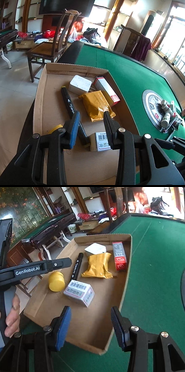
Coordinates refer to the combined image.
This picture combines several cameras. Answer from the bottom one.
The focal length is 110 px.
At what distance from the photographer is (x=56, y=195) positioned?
7.739 ft

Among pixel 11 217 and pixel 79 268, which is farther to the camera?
pixel 11 217

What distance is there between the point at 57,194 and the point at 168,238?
3465 mm

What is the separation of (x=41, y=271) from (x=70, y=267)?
0.182 m

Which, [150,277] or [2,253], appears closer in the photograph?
[2,253]

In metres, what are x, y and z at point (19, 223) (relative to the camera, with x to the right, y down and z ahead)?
(-1.934, -1.501, 2.012)

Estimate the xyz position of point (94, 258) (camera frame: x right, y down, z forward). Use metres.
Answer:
(0.005, -0.051, 0.255)

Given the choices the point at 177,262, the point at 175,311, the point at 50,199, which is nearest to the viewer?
the point at 175,311

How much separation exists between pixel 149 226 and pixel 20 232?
2965 millimetres

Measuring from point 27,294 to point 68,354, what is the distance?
167.9cm

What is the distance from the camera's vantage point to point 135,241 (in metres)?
0.319

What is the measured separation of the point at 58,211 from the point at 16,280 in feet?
11.113

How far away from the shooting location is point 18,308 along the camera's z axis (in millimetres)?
144

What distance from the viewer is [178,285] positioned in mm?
171

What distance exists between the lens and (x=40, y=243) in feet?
4.370

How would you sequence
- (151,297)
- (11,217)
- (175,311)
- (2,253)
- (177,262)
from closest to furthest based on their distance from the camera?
(2,253)
(175,311)
(151,297)
(177,262)
(11,217)

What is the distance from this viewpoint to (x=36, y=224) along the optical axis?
7.888 feet

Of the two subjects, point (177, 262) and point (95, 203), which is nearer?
point (177, 262)

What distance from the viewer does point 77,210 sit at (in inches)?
96.70

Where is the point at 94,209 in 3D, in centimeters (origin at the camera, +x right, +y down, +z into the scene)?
(6.0, -181.4, 230.7)

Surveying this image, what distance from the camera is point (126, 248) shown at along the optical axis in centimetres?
28.7

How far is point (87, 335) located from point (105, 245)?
0.276 meters

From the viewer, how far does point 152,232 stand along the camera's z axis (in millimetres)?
325
